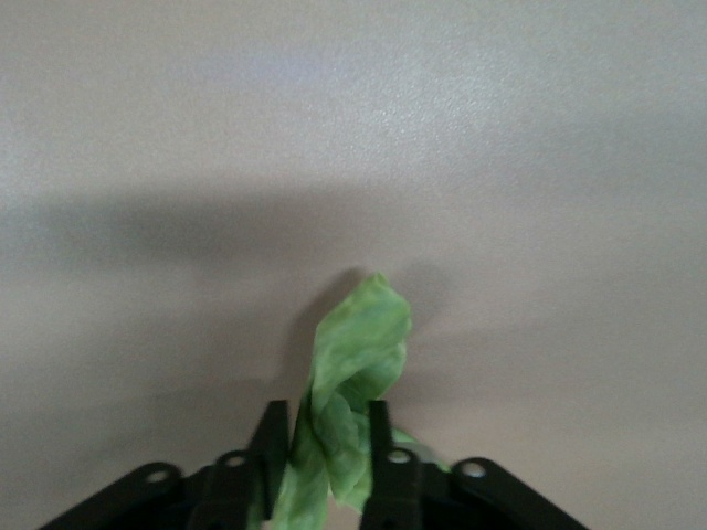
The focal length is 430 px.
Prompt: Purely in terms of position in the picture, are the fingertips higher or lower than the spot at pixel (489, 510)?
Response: higher

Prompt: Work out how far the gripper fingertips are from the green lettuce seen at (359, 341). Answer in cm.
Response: 4.3

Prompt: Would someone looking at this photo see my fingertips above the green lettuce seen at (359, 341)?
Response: no

